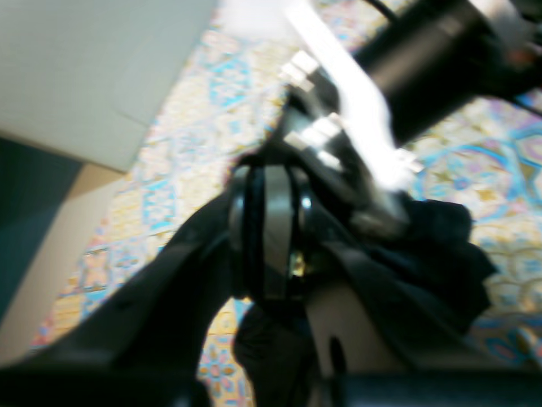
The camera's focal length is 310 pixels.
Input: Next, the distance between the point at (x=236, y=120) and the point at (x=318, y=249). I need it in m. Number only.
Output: 0.444
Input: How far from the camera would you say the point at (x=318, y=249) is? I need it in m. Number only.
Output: 0.086
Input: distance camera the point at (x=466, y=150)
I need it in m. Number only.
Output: 0.334
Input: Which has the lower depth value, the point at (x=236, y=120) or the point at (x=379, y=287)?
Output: point at (x=379, y=287)
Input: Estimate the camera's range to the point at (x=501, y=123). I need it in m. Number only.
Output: 0.322
